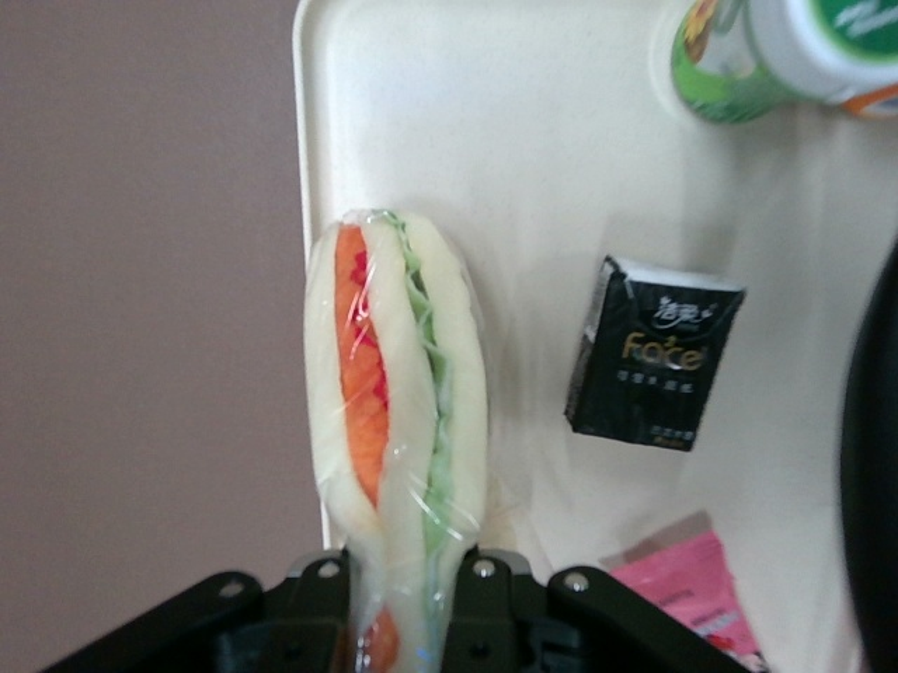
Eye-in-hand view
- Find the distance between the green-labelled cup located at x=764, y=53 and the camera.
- Roughly 5.8 inches from the viewpoint.
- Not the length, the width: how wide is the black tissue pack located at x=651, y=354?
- I'd estimate 2.1 inches.
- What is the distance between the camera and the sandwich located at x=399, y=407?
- Close to 5.2 inches.
